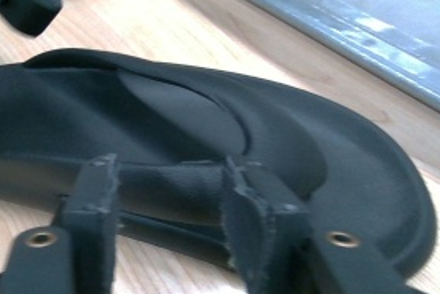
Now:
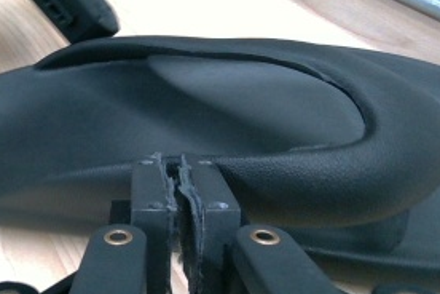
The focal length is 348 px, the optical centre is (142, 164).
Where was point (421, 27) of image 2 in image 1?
[340, 68]
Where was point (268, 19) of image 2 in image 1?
[217, 54]
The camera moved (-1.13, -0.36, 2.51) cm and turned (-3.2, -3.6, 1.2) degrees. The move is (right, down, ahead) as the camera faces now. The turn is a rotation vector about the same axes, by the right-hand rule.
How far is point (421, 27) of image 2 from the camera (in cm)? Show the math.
In image 1: (340, 68)
Lens distortion: small
With the camera's turn undone = (340, 68) rotated by (3.2, 3.6, -1.2) degrees = (372, 38)
Shift in x = 372 − 421 = -49 px
Pixels from centre = 372 − 142 = 230 px
Depth = (focal length × move right − pixels from centre × move ahead) ÷ shift = (348 × (-1.13) − 230 × 2.51) ÷ (-49) = (-393.24 − 577.3) ÷ (-49) = -970.54 ÷ (-49) = 19.8 cm
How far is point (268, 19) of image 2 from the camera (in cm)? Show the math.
In image 1: (217, 54)
Lens distortion: small
With the camera's turn undone = (217, 54) rotated by (3.2, 3.6, -1.2) degrees = (239, 28)
Shift in x = 239 − 268 = -29 px
Pixels from centre = 239 − 142 = 97 px
Depth = (focal length × move right − pixels from centre × move ahead) ÷ shift = (348 × (-1.13) − 97 × 2.51) ÷ (-29) = (-393.24 − 243.47) ÷ (-29) = -636.71 ÷ (-29) = 22.0 cm
